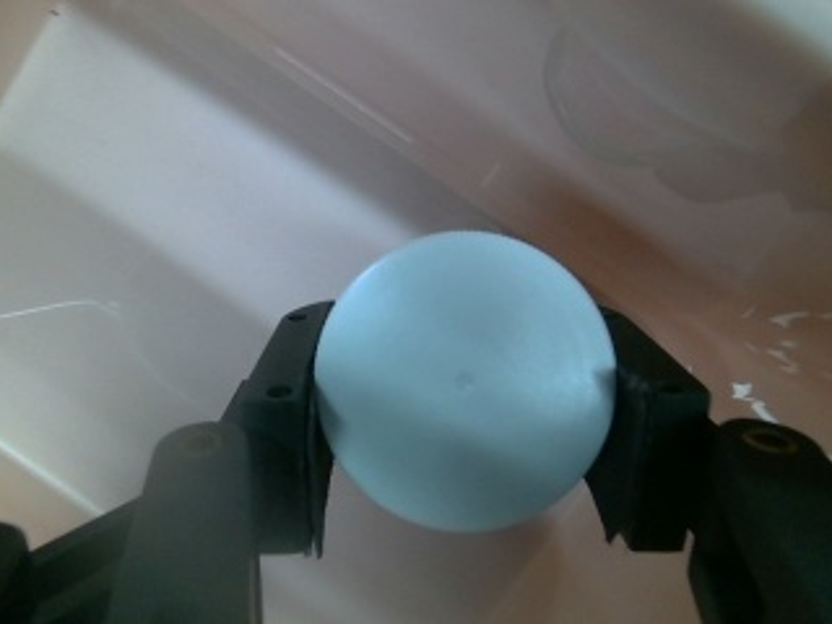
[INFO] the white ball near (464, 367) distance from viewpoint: 8.0 cm
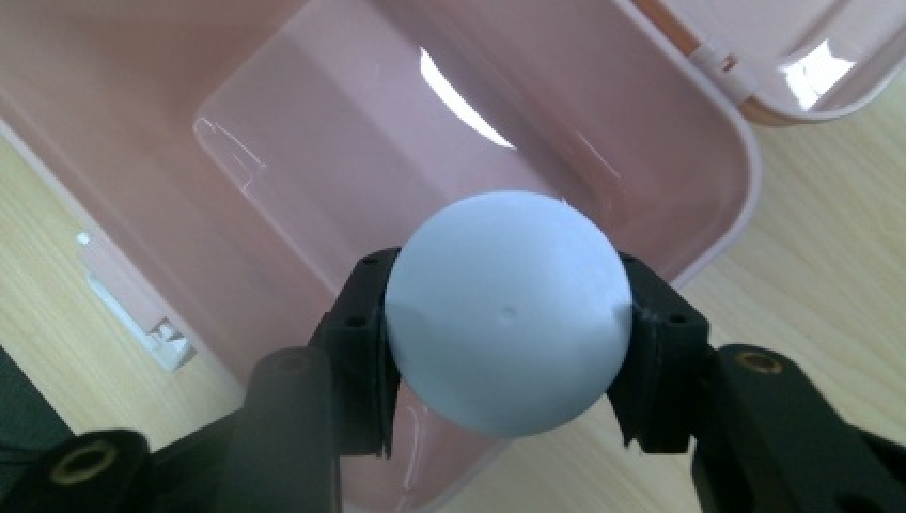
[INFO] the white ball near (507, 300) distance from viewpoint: 8.0 cm
